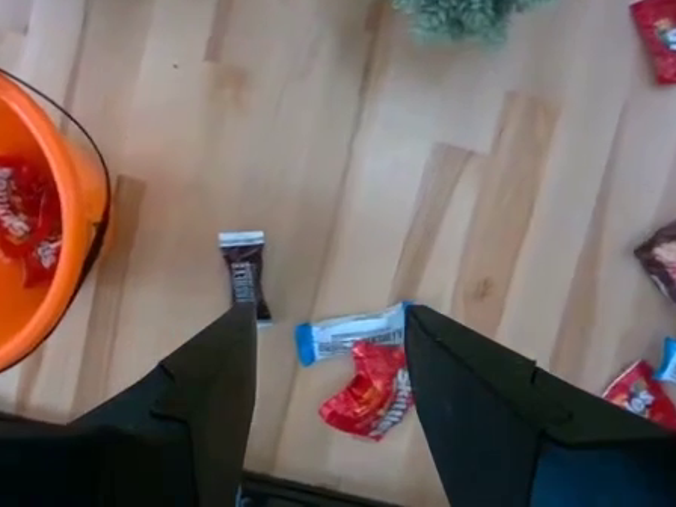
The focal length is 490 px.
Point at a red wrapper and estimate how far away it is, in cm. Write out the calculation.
Location: (365, 409)
Opposite edges: (351, 433), (397, 348)
Size in pixels = sqrt((397 - 351)^2 + (433 - 348)^2) = 97 px
Physical size: about 7.1 cm
Distance from the camera = focal length * physical size / size in pixels = 490 * 7.1 / 97 = 35.9 cm
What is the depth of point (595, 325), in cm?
36.7
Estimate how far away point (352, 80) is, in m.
0.356
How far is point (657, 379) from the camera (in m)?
0.362
